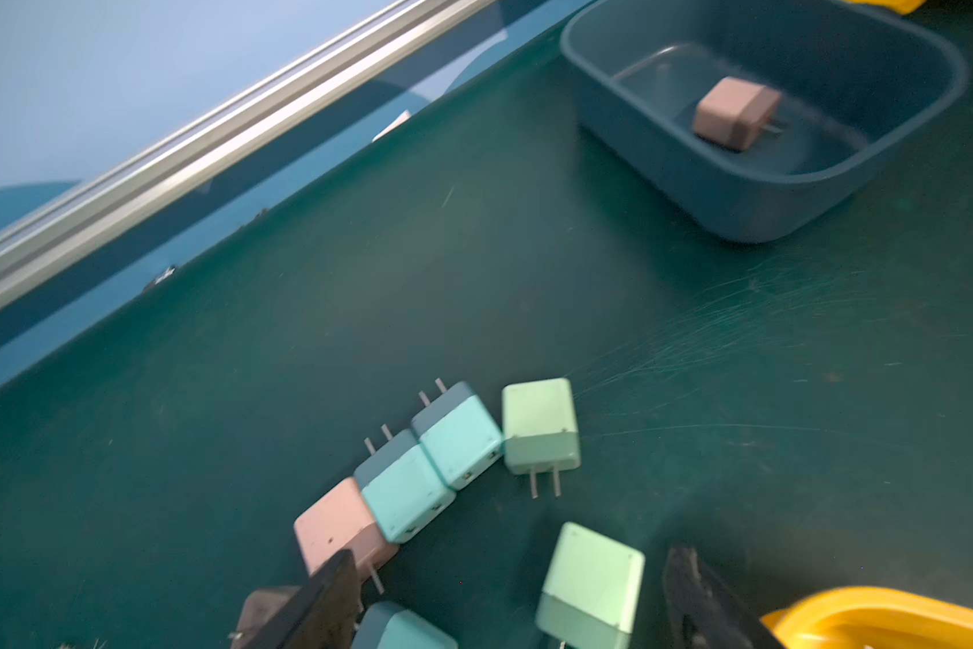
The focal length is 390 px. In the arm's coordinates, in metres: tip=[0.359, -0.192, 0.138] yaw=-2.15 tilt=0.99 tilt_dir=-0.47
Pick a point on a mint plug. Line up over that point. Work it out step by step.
Mint plug: at (593, 579)
Spot straight below the gripper: (550, 552)
Gap right in the picture ~ 0.019 m
Gap up in the picture ~ -0.010 m
Picture right, in the arm's axes = (cos(yaw), sin(yaw)) = (cos(-2.15), sin(-2.15)) = (-0.547, -0.837)
Picture up, in the arm's axes = (-sin(yaw), cos(yaw)) = (0.837, -0.547)
Move = gap right * picture right + gap up * picture up = 0.019 * (-0.547, -0.837) + (-0.010) * (0.837, -0.547) = (-0.019, -0.010) m
New position = tip + move = (0.359, -0.192) + (-0.019, -0.010) = (0.340, -0.202) m
Distance to move = sqrt((-0.019)**2 + (-0.010)**2) = 0.021 m
Lined up to begin with (within 0.02 m)? 0.021 >= 0.02, so no
